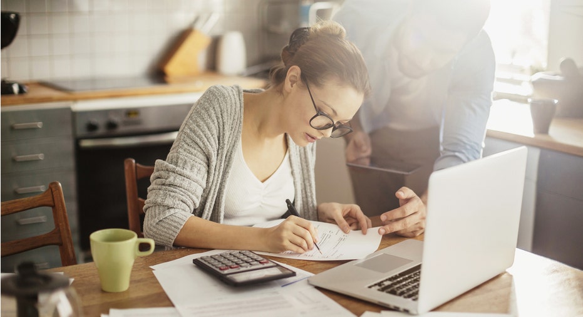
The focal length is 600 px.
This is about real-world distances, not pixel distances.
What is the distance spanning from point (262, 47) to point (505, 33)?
148 cm

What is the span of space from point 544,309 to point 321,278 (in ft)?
1.37

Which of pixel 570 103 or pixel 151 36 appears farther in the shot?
pixel 151 36

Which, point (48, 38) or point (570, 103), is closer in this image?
point (570, 103)

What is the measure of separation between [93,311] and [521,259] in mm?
926

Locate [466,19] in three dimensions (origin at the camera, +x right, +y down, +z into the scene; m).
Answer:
(0.53, -0.42, 1.82)

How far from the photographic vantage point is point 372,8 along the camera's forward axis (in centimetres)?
221

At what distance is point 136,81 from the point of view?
3234 mm

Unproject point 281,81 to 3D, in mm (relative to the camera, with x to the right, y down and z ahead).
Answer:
(-27, -211, 1634)

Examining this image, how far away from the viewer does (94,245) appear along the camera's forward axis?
1103 millimetres

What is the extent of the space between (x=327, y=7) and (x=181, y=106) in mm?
1002

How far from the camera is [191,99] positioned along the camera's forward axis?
307cm

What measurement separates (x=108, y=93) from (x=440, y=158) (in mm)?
1606

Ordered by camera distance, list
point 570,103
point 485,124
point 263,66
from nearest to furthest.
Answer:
point 485,124, point 570,103, point 263,66

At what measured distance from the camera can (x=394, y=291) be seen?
1121 mm

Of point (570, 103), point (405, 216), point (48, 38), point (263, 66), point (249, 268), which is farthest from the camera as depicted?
point (263, 66)

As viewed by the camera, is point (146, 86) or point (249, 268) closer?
point (249, 268)

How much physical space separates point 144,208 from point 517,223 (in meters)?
0.86

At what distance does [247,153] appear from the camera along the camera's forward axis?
5.39 feet

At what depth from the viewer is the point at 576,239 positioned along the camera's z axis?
2252mm

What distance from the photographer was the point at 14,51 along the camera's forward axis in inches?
122

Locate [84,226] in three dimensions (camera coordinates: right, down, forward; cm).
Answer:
(-102, 33, 294)

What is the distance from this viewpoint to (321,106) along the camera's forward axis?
147 cm
